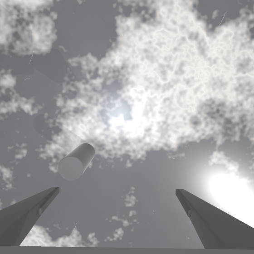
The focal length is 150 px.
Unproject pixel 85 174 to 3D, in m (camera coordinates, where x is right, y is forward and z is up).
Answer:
(-0.055, 0.203, -0.063)

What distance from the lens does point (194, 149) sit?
0.652ft

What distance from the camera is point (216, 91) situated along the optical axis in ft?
0.622

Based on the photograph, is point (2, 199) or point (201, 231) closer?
point (201, 231)

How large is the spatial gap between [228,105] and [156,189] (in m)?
0.140

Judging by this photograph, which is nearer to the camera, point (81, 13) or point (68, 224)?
point (81, 13)

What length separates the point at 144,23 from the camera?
18.0cm

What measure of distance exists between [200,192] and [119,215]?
0.113m

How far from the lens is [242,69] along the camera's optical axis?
0.186 metres

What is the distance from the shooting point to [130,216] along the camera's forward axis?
0.691ft

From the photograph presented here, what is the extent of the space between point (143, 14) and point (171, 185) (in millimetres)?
213

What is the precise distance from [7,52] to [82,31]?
9.3 centimetres

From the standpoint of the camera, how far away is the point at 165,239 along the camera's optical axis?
215 millimetres

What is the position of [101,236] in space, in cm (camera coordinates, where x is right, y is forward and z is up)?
(-3.5, 21.5, -15.3)

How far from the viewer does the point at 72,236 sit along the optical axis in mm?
215

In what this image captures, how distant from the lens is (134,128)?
0.642ft

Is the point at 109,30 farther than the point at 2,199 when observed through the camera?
No

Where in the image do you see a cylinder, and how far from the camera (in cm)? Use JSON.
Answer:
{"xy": [76, 162], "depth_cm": 14.6}
